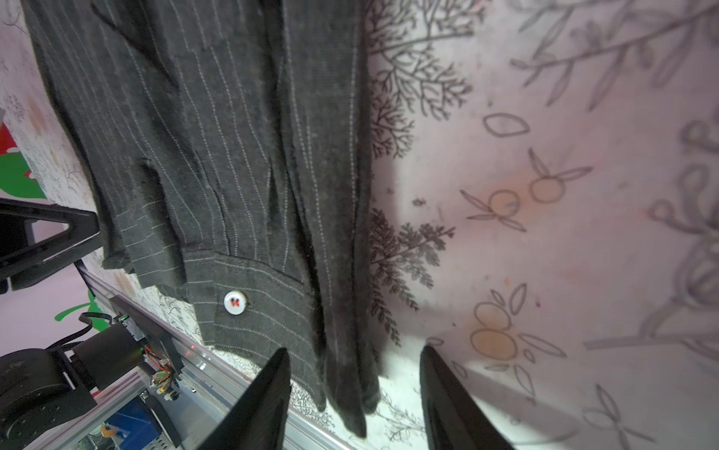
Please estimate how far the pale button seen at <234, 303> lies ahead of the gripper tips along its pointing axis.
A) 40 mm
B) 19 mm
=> A
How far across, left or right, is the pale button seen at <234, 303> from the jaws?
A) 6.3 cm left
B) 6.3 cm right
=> A
